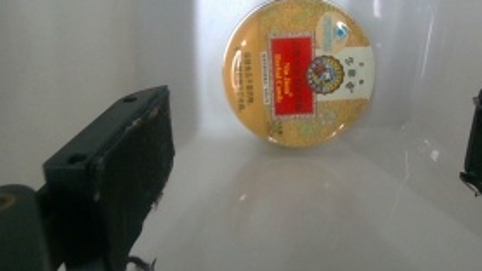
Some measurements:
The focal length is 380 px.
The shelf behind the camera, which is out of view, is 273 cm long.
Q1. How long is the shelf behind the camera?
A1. The shelf is 273 cm long.

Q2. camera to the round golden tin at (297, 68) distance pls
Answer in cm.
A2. 17.2

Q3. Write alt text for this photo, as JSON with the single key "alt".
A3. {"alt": "A round golden tin with a red label on a pale glossy surface, seen between black gripper parts"}

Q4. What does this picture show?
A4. A round golden tin with a red label lies on a pale, shiny surface, with black gripper parts at the left and right edges.

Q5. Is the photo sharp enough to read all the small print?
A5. No, the image is a bit soft and low in resolution, so the small print is hard to read.

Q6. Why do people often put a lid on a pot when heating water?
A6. A lid keeps the heat in, so the water boils sooner.

